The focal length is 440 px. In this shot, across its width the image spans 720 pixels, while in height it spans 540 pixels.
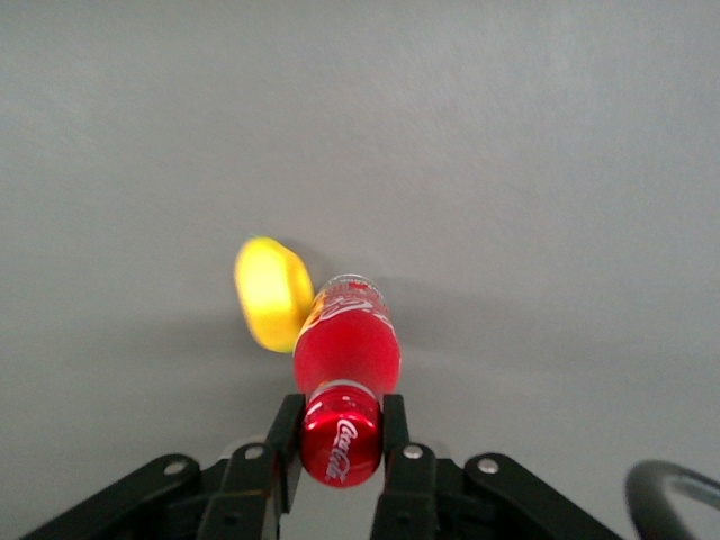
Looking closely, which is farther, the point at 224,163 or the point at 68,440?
the point at 68,440

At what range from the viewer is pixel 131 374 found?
13.87 inches

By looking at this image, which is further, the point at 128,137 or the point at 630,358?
the point at 630,358

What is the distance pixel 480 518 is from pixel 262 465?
0.174 ft

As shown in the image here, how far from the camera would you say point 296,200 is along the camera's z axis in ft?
1.084

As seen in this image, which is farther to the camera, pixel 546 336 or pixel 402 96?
pixel 546 336

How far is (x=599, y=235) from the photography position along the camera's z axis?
0.333 meters

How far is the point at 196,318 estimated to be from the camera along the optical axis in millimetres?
345

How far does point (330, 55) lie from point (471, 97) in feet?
0.355

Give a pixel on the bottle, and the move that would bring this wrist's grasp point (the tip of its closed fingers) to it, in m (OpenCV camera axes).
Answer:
[343,389], offset (0.003, -0.015, -0.017)

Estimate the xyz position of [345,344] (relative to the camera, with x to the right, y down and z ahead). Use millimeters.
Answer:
(-8, 30, 175)

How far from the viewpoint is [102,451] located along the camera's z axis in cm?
36.3

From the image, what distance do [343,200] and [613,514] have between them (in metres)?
0.354

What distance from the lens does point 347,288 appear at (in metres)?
0.260

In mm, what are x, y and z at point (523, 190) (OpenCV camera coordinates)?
(120, -61, 328)

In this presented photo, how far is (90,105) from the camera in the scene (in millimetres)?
320

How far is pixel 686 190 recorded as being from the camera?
32.8 cm

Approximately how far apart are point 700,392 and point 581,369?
102 millimetres
